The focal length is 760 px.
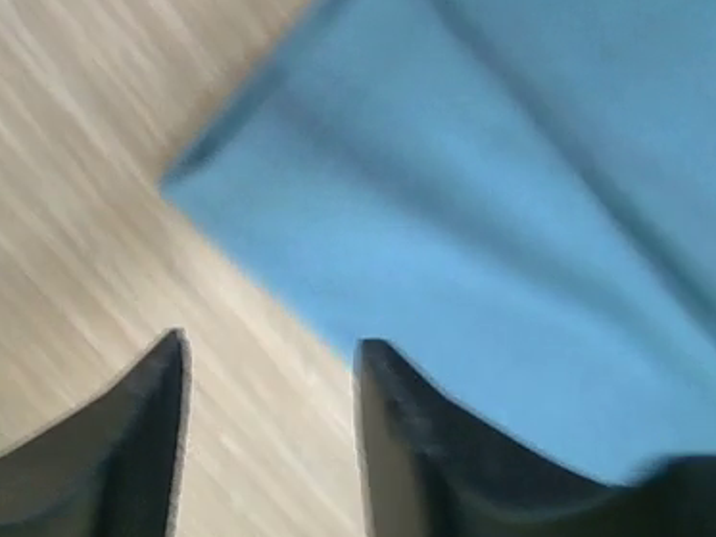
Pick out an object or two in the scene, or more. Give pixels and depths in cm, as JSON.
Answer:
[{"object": "shirt", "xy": [599, 142], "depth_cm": 26.3}]

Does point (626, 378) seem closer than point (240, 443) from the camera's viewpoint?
Yes

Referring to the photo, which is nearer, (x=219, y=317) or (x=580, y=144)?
(x=580, y=144)

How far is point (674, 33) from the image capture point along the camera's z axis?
248 mm

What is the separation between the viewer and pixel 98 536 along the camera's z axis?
0.239 feet

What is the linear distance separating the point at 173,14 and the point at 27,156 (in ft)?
0.270

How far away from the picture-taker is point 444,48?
0.839ft

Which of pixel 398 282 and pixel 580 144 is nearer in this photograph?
pixel 580 144

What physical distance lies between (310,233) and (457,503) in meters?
0.214

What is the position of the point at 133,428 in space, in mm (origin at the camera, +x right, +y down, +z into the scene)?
(-29, 21, 95)

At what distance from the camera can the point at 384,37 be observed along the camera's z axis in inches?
10.07

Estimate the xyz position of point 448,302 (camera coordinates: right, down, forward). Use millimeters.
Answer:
(34, 13, 290)

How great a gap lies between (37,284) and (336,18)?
0.542 ft

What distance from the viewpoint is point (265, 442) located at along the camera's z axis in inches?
12.99

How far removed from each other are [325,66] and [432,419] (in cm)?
18.5

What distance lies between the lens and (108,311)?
30.9cm

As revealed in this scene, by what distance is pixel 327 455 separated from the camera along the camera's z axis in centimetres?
33.1

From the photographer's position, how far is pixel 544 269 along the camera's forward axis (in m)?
0.283
